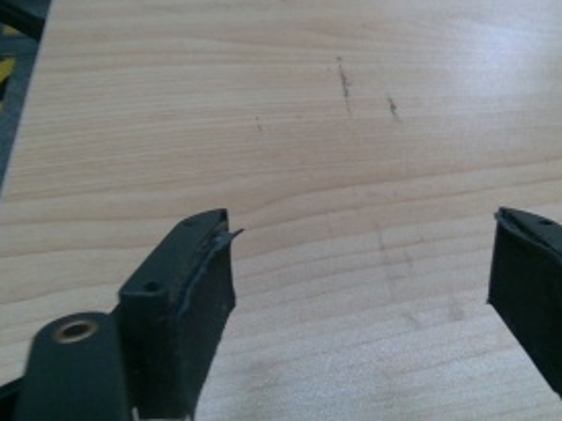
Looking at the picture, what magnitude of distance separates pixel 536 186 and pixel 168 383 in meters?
0.171

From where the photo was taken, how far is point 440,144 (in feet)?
0.640

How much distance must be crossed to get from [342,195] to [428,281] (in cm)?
4.9

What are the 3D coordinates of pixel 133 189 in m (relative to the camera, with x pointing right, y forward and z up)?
(-0.060, 0.188, 0.009)

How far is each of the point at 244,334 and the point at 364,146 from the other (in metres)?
0.097

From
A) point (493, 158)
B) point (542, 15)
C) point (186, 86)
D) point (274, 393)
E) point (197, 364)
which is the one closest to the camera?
point (197, 364)

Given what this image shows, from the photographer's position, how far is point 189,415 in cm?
7.6

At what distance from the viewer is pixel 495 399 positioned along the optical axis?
13.7 cm

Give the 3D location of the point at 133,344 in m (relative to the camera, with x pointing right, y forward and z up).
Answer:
(-0.023, 0.072, -0.021)

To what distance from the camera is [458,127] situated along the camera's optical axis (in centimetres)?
20.0

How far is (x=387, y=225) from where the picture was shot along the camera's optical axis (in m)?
0.174

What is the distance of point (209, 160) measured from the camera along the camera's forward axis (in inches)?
7.69

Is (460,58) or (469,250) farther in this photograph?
(460,58)

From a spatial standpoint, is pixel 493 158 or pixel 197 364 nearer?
pixel 197 364

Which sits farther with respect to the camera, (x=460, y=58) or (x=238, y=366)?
(x=460, y=58)

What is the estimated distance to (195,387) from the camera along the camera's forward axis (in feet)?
0.259

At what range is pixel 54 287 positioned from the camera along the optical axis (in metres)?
0.166

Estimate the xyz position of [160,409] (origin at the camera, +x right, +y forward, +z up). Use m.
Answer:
(-0.020, 0.074, -0.033)

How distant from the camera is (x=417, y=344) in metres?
0.148

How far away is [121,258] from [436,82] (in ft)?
0.546

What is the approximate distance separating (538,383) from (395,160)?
101 millimetres

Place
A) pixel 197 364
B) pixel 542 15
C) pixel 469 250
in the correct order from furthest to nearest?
pixel 542 15 → pixel 469 250 → pixel 197 364

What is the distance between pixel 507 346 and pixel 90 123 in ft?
0.644
